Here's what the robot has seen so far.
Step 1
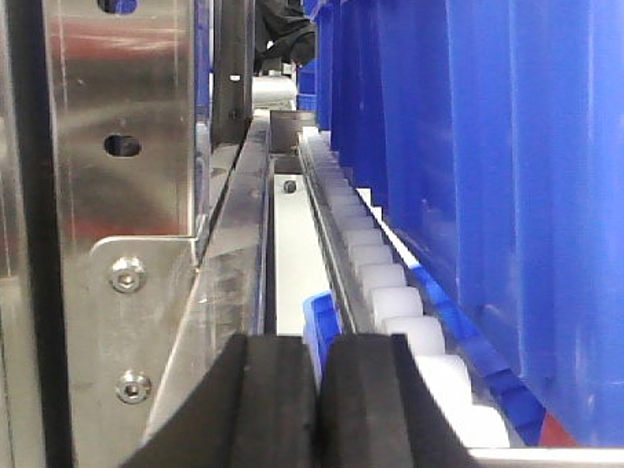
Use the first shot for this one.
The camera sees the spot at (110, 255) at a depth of 247 millimetres.
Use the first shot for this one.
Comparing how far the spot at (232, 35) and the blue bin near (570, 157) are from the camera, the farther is the spot at (232, 35).
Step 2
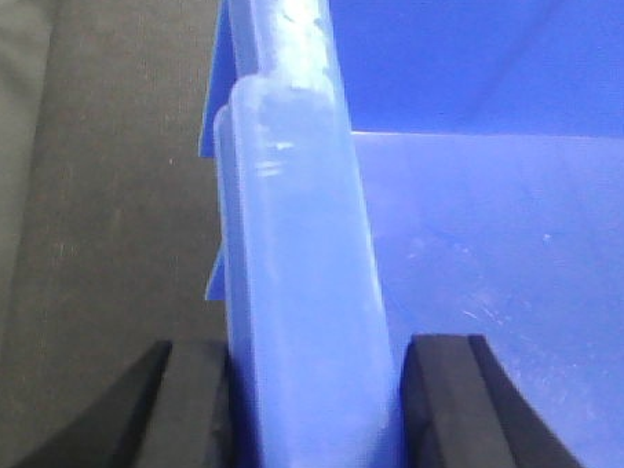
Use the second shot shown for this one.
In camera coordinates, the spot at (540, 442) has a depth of 82 millimetres.
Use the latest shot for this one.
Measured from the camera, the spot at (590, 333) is 303 millimetres away.
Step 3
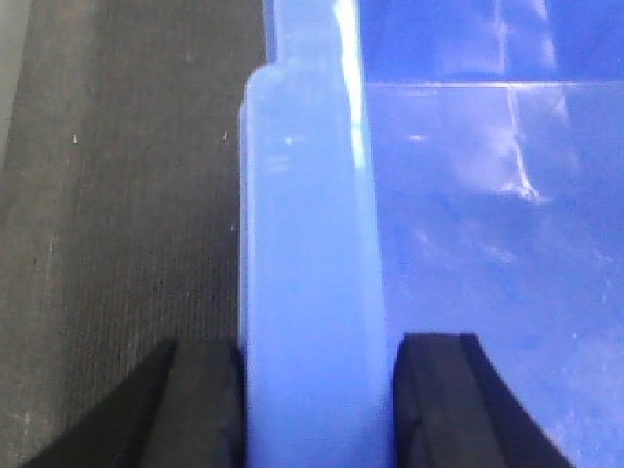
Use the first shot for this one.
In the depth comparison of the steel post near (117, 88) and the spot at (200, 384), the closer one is the spot at (200, 384).
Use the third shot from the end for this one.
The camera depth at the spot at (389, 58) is 421 millimetres.
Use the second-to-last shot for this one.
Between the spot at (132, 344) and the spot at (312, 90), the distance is 376 millimetres.
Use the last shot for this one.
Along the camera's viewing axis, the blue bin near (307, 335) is 99 millimetres out.
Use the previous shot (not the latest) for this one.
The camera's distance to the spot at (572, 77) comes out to 313 millimetres.
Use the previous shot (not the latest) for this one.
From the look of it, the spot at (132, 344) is 456 millimetres from the camera.
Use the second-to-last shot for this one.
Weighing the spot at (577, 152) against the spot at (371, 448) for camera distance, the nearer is the spot at (371, 448).
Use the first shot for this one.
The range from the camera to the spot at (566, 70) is 197 millimetres.
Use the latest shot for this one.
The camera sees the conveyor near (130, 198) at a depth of 347 millimetres.
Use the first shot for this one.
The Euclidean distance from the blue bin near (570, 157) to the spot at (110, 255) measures 159 millimetres.
